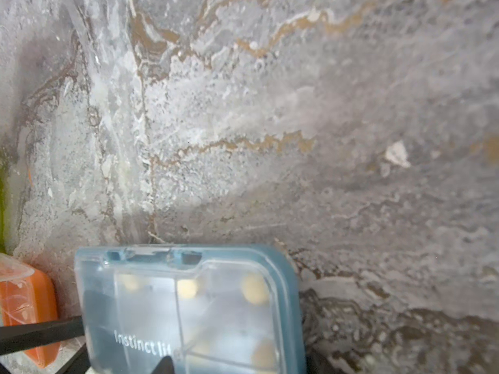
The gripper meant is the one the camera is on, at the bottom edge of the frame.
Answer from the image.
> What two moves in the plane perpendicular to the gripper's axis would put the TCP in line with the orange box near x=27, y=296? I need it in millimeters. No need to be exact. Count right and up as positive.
[-155, -45]
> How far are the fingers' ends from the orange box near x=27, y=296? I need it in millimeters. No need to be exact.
182
